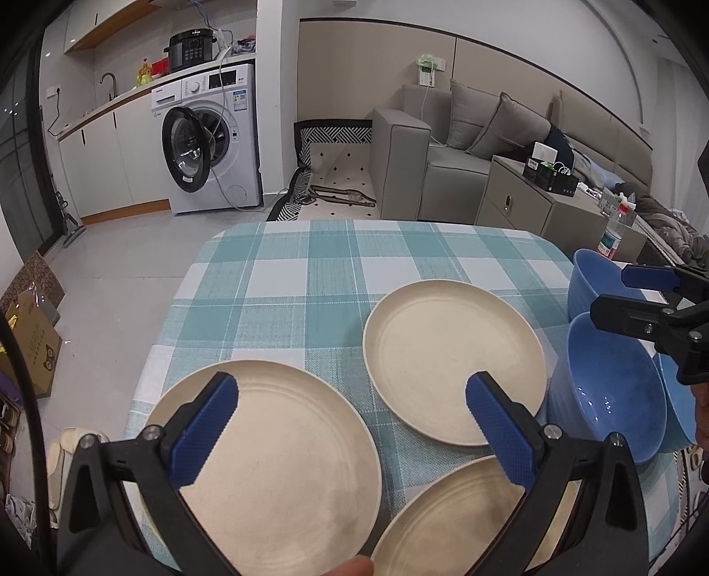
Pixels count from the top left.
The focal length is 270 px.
Input: the depth at the table at pixel (309, 266) (cm)?
Output: 36.3cm
Input: the depth at the point at (434, 100) (cm)?
Output: 134.2cm
Input: the depth at the point at (493, 97) (cm)?
Output: 119.2cm
